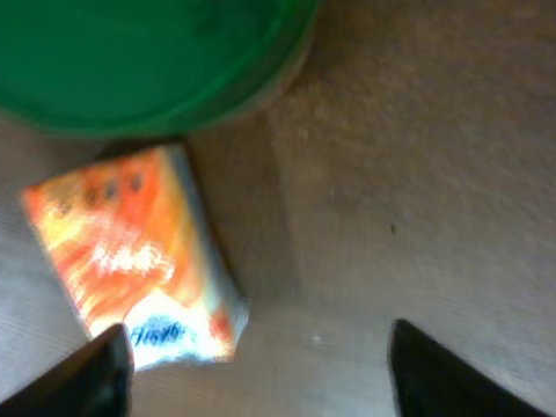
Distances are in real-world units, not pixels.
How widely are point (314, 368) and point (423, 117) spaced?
0.349ft

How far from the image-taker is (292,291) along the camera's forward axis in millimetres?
148

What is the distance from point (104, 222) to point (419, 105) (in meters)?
0.110

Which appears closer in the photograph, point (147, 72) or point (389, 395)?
point (147, 72)

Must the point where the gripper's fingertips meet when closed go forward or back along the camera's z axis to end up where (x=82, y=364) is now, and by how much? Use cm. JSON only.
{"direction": "back", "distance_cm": 2.4}

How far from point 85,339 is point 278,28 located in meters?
0.149

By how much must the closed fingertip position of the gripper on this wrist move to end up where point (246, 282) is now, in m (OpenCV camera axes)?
(-0.008, -0.005, 0.053)

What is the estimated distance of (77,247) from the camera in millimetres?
120

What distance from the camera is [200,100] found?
0.427 feet

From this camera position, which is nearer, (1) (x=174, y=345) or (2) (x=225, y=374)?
(1) (x=174, y=345)

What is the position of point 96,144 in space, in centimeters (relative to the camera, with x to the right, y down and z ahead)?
(-6.8, -2.4, 13.9)

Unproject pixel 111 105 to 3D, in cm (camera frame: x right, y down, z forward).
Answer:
(-5.9, -3.7, 13.1)

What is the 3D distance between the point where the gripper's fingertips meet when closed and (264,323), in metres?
0.059

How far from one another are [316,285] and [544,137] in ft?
0.307

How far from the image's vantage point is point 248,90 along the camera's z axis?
130mm

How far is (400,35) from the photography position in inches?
4.88

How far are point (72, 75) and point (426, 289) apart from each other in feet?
0.494

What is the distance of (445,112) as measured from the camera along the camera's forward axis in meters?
0.129

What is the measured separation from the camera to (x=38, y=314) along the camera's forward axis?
0.520 feet

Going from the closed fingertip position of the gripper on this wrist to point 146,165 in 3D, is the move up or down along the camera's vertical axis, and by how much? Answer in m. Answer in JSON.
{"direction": "up", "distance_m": 0.047}

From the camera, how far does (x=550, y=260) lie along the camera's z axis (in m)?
0.139

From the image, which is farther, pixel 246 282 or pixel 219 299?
pixel 246 282

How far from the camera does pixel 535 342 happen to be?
0.481 ft

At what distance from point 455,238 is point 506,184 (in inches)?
0.98

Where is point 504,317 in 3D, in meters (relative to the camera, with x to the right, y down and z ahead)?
(0.086, 0.042, 0.145)
